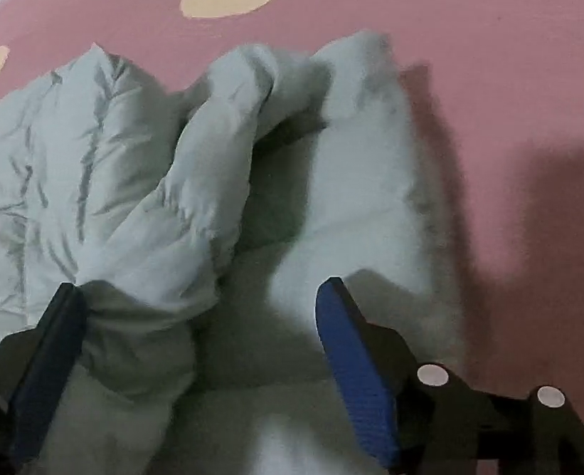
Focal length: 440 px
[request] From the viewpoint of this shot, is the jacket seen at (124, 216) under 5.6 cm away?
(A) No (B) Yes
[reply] (A) No
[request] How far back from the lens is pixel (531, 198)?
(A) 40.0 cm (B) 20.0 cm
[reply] (B) 20.0 cm
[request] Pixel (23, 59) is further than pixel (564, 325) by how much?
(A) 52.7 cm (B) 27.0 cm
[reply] (B) 27.0 cm
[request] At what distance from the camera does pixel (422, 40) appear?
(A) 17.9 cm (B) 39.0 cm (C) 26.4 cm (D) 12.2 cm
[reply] (C) 26.4 cm
